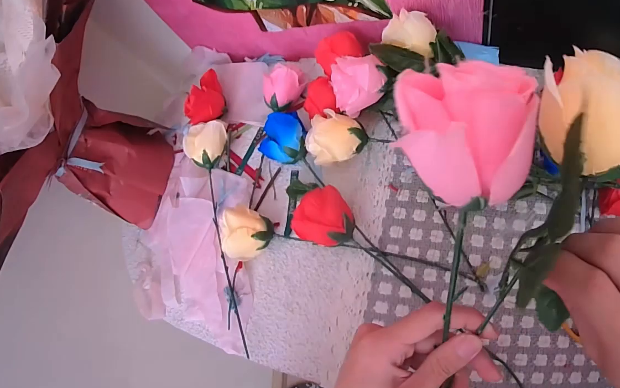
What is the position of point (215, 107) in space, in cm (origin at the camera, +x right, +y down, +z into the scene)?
(-13.2, -11.0, 43.8)

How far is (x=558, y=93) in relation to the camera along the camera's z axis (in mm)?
108

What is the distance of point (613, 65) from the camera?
88 mm

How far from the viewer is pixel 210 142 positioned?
0.420 metres

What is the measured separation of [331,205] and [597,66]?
10.10 inches

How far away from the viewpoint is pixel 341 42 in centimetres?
34.3

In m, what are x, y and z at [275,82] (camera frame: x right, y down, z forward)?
(-0.047, -0.133, 0.402)

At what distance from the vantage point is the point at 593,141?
100mm

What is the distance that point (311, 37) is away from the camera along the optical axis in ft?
1.335

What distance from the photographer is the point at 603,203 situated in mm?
232

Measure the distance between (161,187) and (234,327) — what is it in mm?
239

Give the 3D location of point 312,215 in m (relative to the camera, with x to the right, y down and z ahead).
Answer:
(0.002, 0.020, 0.322)

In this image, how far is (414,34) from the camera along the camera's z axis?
0.906 feet

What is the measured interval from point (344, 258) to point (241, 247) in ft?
0.369

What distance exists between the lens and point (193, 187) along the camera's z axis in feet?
1.455
